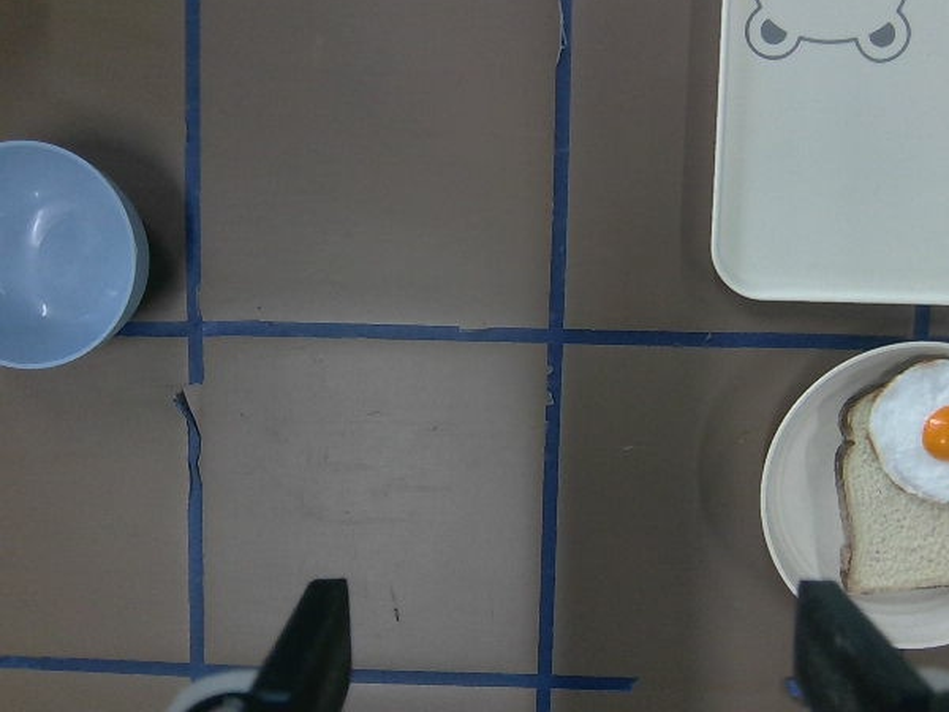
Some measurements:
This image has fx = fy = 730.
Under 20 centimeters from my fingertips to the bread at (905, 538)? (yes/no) no
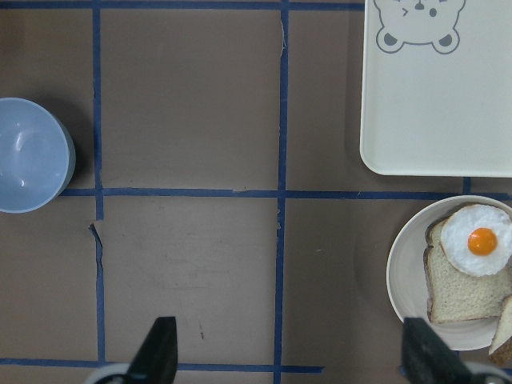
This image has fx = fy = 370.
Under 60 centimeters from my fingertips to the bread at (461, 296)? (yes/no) yes
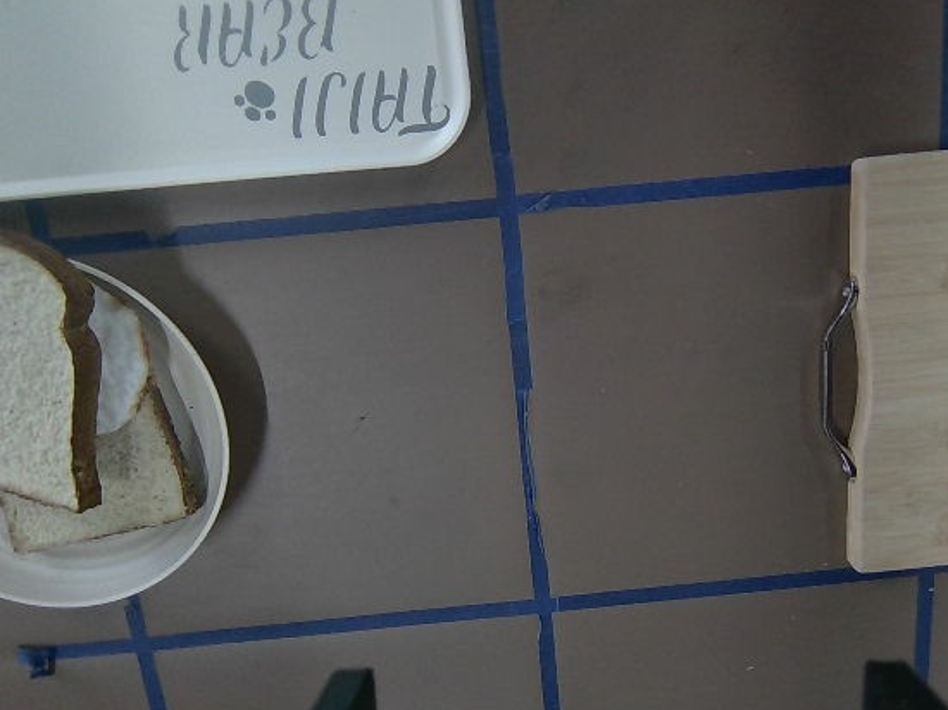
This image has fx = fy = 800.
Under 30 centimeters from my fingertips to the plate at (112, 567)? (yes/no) no
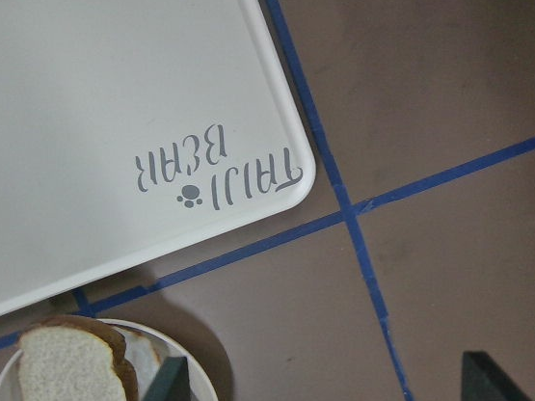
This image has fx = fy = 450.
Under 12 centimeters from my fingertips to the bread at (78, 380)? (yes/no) no
